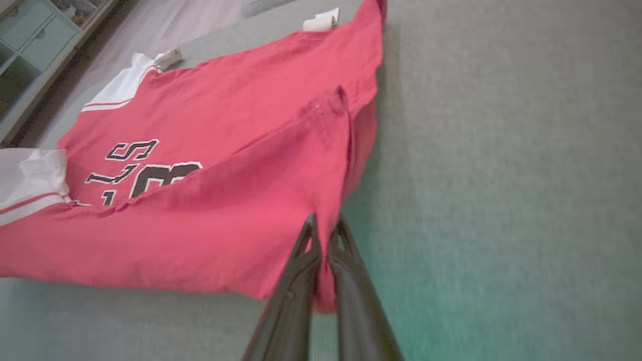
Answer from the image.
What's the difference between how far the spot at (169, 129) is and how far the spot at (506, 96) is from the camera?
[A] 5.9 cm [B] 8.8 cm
[B] 8.8 cm
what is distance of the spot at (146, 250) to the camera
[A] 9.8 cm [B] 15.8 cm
[B] 15.8 cm
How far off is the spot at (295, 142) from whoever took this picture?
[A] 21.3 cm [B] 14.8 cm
[B] 14.8 cm
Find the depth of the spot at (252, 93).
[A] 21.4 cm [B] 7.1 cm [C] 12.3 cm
[A] 21.4 cm
